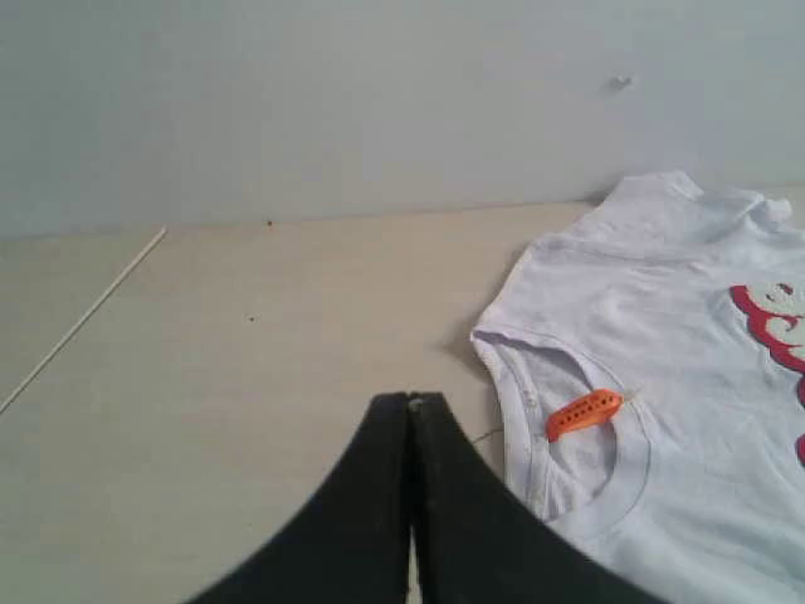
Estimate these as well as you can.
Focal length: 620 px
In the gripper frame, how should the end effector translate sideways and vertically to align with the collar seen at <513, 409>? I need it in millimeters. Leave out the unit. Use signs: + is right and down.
+73, +156
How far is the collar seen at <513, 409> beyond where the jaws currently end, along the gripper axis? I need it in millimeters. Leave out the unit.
252
